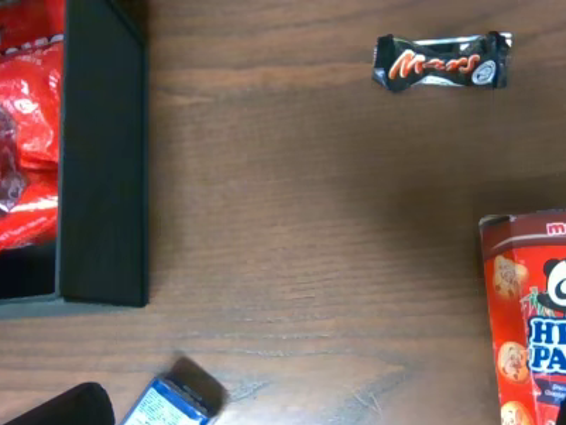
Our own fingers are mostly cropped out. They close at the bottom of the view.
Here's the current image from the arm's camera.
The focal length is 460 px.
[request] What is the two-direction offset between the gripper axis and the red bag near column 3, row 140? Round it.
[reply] 7 inches left, 1 inch up
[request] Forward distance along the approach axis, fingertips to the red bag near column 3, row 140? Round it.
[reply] 7 inches
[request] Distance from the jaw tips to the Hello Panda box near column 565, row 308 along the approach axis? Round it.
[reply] 5 inches
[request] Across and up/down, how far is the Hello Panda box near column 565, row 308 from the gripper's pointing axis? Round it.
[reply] 4 inches right, 2 inches down
